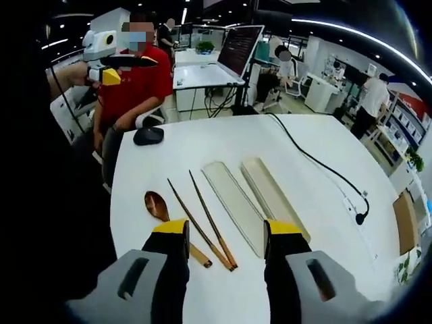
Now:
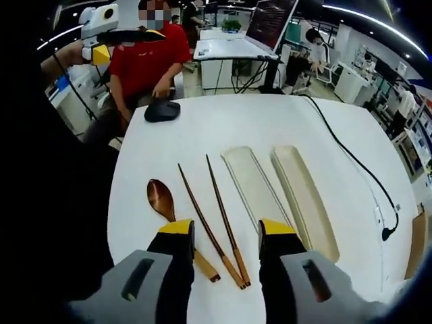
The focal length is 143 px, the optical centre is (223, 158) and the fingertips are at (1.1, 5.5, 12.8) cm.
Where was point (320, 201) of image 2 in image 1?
[285, 199]
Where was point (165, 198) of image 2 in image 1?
[160, 205]
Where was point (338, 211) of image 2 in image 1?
[305, 206]
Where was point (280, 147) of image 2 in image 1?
[247, 159]
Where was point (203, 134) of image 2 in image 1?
[184, 154]
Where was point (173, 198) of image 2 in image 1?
[166, 204]
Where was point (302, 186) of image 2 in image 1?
[269, 188]
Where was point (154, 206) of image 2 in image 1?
[152, 212]
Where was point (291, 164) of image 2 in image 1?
[258, 171]
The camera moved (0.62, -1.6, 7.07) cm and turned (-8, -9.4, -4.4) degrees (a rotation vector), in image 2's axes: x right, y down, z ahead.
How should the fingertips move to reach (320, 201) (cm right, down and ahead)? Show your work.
Same point in image 1: (285, 199)
Lens distortion: too large to triangulate
Depth: about 19.2 cm
Right of the camera: about 16.3 cm
Down from the camera: about 7.3 cm
From the fingertips = (right, down, depth) - fingertips = (16.3, 7.3, 19.2) - (1.1, 5.5, 12.8) = (15.2, 1.8, 6.4) cm
Between the fingers? no
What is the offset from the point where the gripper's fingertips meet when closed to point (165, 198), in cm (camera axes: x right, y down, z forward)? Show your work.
Same point in image 1: (160, 205)
Lens distortion: too large to triangulate
Depth: about 20.3 cm
Right of the camera: about -9.0 cm
Down from the camera: about 6.2 cm
From the fingertips = (right, down, depth) - fingertips = (-9.0, 6.2, 20.3) - (1.1, 5.5, 12.8) = (-10.1, 0.7, 7.5) cm
Between the fingers? no
